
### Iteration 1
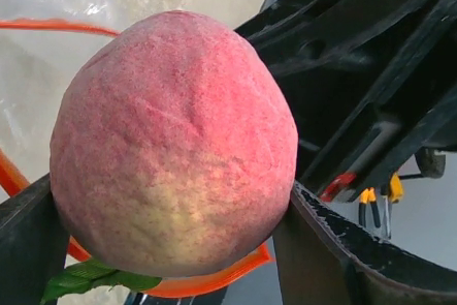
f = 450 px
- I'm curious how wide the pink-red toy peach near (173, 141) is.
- Around 0.063 meters.

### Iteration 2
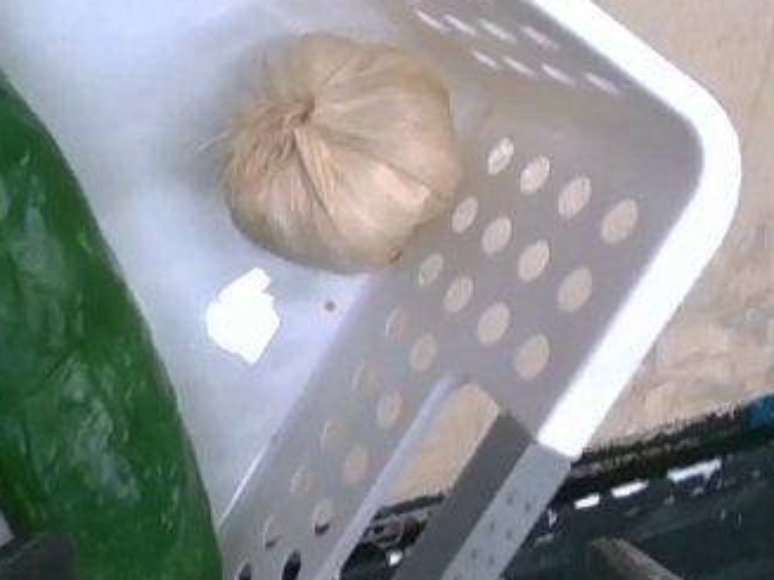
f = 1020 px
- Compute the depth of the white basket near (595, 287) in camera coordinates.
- Around 0.185 meters.
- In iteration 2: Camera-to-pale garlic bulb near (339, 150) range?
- Around 0.194 meters.
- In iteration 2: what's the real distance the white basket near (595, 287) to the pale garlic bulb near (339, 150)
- Around 0.054 meters.
